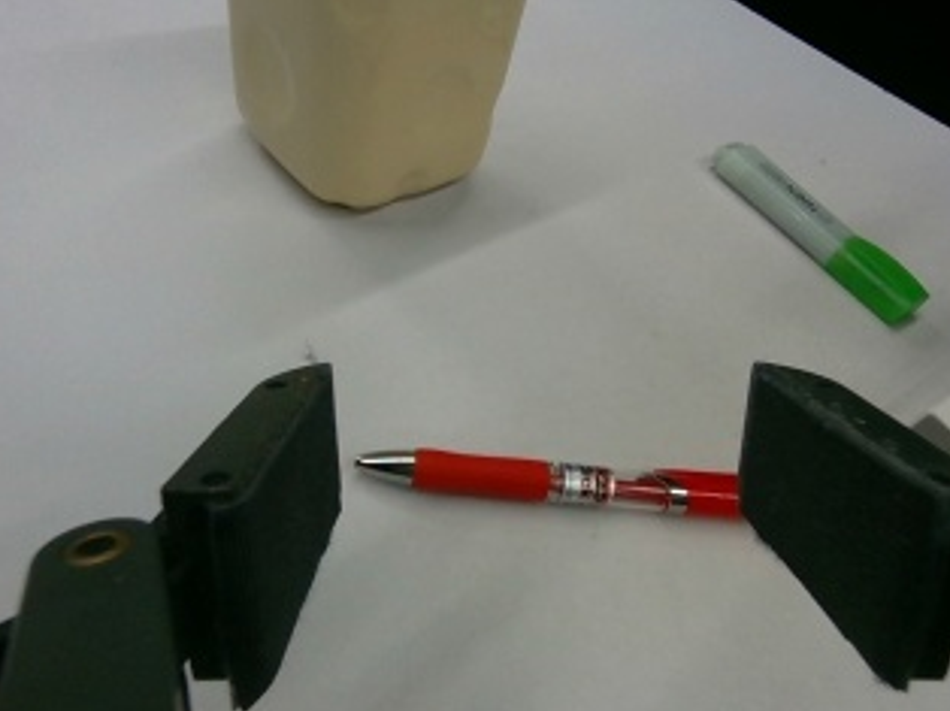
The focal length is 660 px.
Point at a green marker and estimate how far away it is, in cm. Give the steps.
Position in the image: (872, 276)
Edge pixels: (725, 145), (911, 310)
Span in the image = sqrt((911 - 725)^2 + (310 - 145)^2) = 249 px
Actual span: about 11.8 cm
Distance from the camera = focal length * actual span / span in the image = 660 * 11.8 / 249 = 31.3 cm
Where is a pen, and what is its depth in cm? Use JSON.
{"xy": [682, 491], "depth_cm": 19.6}
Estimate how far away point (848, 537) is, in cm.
7.9
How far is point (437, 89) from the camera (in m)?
0.226
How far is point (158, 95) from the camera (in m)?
0.278
